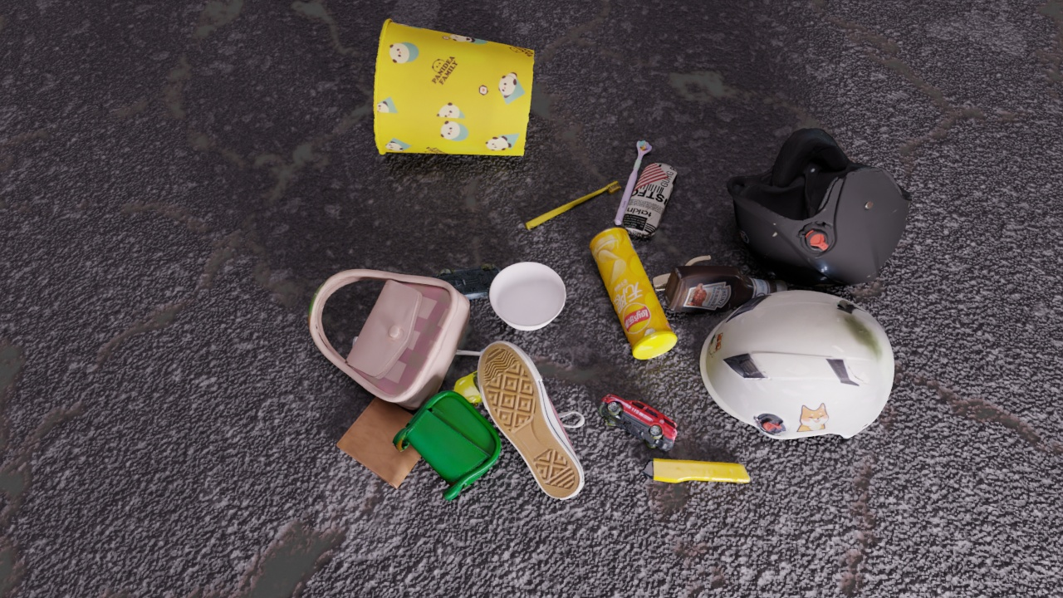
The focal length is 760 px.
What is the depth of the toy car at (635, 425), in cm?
110.8
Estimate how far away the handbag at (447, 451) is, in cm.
107.4
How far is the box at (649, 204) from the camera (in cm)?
132.1
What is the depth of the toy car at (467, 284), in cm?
123.7
